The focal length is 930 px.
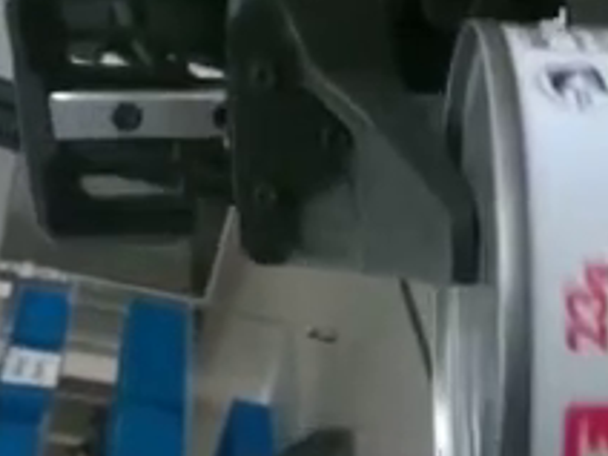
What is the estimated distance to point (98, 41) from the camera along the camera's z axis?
0.211m

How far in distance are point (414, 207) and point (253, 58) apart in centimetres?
5.5

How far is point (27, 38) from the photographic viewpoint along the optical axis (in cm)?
20.1

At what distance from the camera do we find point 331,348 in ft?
16.381

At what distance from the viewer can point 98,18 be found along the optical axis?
20.7 cm

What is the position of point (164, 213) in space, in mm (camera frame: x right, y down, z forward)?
(-30, -3, 224)

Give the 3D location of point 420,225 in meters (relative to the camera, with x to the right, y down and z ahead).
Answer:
(0.019, 0.000, 0.153)

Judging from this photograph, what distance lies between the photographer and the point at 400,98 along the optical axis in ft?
0.575

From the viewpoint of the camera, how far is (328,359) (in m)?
5.002

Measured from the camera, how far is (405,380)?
3.801m

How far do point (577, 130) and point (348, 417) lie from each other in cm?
442.4

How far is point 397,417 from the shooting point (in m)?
3.779

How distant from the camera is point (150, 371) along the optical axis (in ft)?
15.143

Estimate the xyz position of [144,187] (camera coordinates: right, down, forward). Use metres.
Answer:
(-0.035, -0.009, 0.223)

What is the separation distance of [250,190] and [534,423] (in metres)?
0.113
